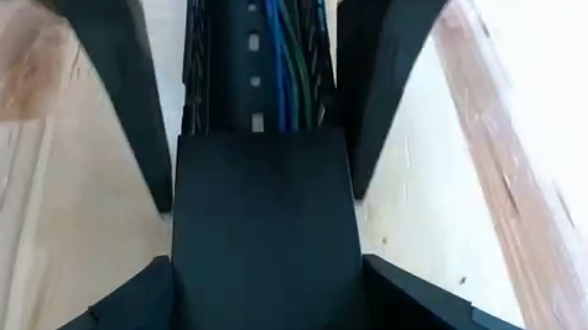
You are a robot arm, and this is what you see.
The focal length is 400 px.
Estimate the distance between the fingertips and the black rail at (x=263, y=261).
1.7 cm
